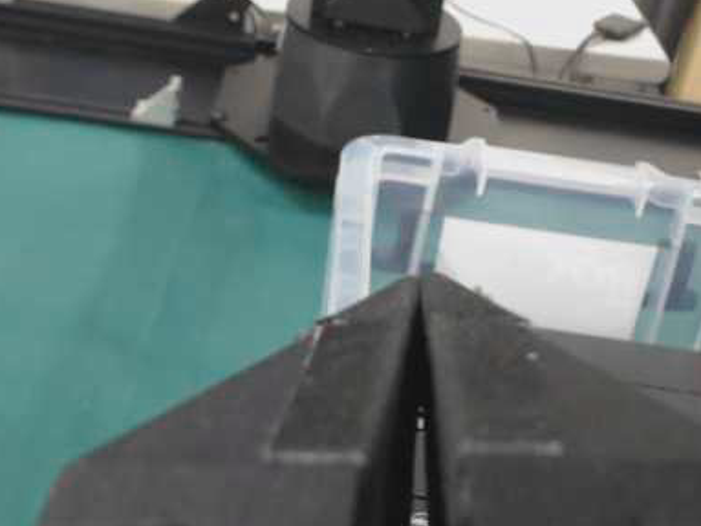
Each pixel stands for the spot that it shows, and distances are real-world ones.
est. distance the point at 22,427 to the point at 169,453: 474 mm
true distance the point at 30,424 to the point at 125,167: 230 mm
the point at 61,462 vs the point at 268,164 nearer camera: The point at 61,462
